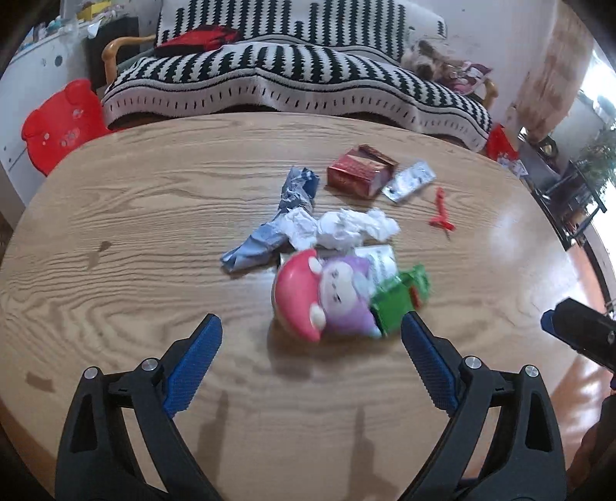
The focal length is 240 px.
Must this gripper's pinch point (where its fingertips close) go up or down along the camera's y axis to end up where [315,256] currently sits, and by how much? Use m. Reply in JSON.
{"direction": "up", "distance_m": 0.031}

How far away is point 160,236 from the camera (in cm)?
20.4

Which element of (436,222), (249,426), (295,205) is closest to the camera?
(249,426)

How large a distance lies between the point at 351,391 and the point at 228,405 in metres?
0.092

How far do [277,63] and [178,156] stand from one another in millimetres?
560

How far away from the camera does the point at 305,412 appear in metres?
0.142

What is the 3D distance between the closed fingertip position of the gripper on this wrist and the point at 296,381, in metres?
0.067

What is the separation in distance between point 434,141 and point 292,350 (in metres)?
0.489

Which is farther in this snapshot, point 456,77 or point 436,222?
point 456,77

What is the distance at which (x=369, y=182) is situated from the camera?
0.803 ft

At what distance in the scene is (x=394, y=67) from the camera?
2.350 feet

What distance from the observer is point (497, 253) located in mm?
264

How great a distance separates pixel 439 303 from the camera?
208 mm

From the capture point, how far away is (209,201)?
236 millimetres

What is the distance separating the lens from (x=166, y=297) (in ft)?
0.567

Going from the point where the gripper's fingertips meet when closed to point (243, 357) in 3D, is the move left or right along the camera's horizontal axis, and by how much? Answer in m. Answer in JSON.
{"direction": "left", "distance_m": 0.049}

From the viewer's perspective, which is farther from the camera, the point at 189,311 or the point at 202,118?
the point at 202,118

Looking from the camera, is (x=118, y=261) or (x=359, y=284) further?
(x=118, y=261)

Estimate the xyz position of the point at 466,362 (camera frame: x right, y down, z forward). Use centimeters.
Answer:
(5.7, 4.1, 6.5)

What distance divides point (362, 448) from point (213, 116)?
0.488 m

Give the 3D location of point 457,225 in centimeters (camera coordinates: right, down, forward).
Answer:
(20.2, -3.4, 27.6)

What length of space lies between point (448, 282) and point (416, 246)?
0.054 meters

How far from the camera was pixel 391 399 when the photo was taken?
6.03 inches

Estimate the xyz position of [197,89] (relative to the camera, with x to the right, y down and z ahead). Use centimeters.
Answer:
(-35.7, -51.6, 56.9)

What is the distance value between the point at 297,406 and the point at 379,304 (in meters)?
0.097

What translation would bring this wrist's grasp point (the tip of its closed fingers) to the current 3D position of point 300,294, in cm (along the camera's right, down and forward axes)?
(-0.5, -0.9, 0.8)

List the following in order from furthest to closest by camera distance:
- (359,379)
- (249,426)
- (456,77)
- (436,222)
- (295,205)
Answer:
(456,77)
(436,222)
(295,205)
(359,379)
(249,426)
